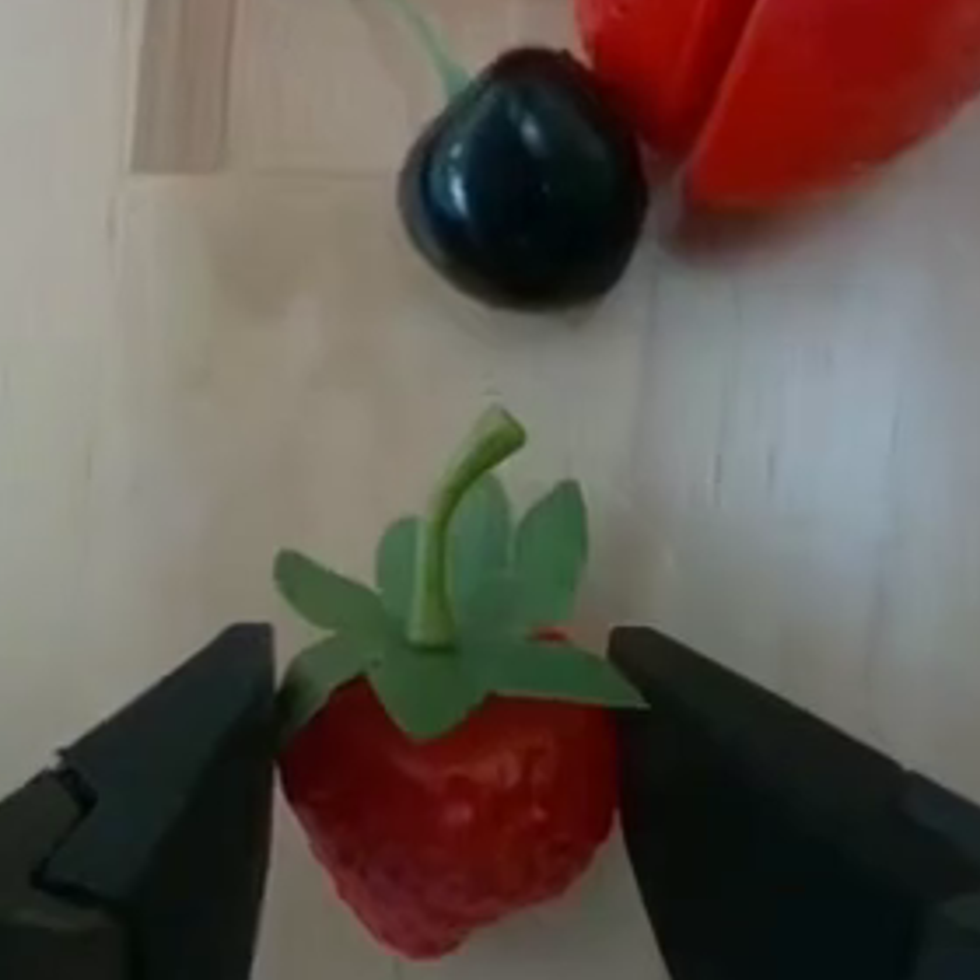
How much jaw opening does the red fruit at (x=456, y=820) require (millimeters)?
26 mm
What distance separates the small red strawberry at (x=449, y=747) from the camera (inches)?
3.6 in
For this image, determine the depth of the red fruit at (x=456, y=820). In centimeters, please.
9.0 cm
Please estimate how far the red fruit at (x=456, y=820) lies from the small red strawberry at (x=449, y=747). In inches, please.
0.2 in
